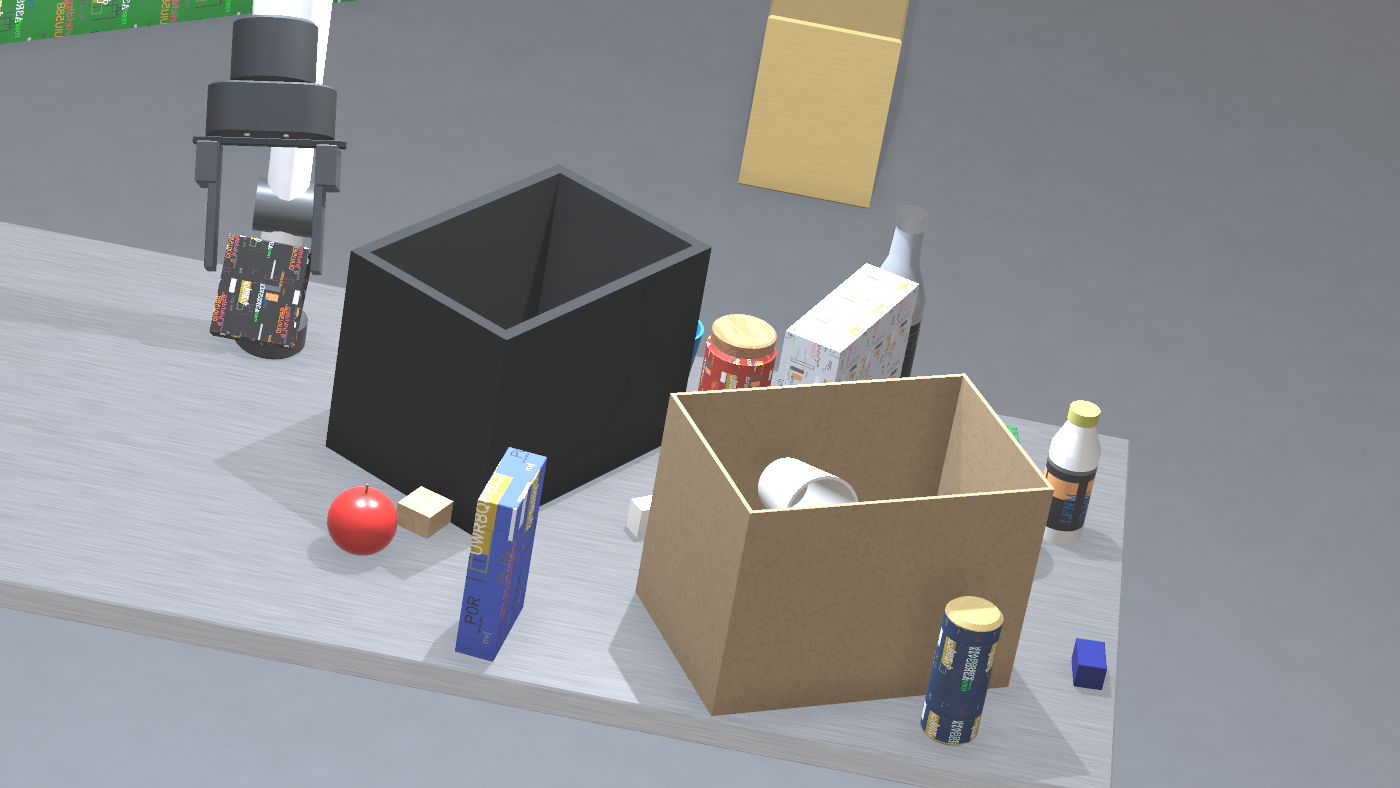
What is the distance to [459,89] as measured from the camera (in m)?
6.709

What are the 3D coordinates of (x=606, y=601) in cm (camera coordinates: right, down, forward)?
(-8.7, 19.4, 396.9)

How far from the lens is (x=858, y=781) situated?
5.278 metres

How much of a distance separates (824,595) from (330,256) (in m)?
2.502

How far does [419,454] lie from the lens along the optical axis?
404.1cm

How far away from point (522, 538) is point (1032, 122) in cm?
321.7

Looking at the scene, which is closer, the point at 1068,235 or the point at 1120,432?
the point at 1120,432

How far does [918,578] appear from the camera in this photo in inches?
151.10

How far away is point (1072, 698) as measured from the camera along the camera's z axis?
12.964ft

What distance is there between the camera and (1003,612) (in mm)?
3898

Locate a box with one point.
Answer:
(261, 292)

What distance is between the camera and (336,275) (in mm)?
6149

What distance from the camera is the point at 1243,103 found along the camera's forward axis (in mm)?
7108

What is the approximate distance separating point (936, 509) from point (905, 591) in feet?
0.291

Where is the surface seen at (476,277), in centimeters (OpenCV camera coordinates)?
(-22.0, -11.5, 417.6)

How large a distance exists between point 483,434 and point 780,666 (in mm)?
373

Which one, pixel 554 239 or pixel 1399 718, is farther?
pixel 1399 718

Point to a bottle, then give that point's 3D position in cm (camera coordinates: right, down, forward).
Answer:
(1072, 472), at (36.3, 7.7, 413.8)

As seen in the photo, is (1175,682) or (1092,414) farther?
(1175,682)
